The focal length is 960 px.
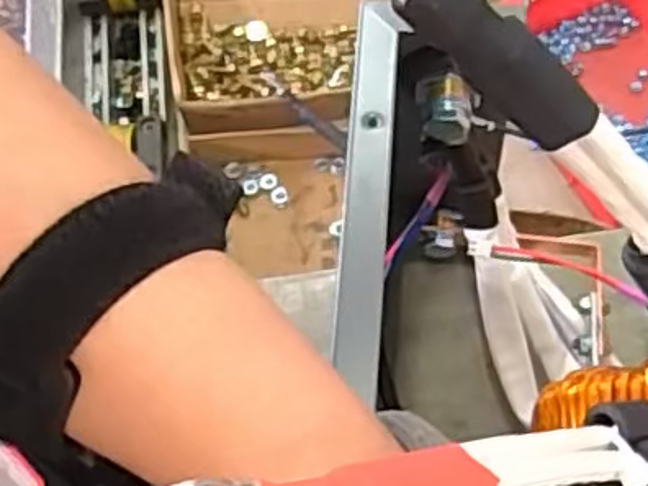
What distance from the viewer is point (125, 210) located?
0.218 meters

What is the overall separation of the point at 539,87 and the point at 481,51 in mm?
19

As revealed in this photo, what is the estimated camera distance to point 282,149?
66.4 cm

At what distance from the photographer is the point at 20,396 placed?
0.223 m

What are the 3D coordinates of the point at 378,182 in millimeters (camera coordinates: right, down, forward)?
(19, -21, 331)

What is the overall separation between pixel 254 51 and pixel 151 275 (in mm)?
503

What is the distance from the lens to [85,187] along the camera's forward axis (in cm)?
22.1

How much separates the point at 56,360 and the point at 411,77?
0.709 ft

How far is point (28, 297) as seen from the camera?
21.4cm

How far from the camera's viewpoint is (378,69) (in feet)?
1.124

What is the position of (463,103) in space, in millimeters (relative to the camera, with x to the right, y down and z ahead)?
(57, -57, 388)

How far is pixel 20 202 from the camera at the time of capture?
8.40 inches

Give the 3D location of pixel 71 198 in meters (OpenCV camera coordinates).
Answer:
(-0.053, -0.010, 0.217)

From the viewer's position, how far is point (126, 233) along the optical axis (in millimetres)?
215

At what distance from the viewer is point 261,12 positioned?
702 mm
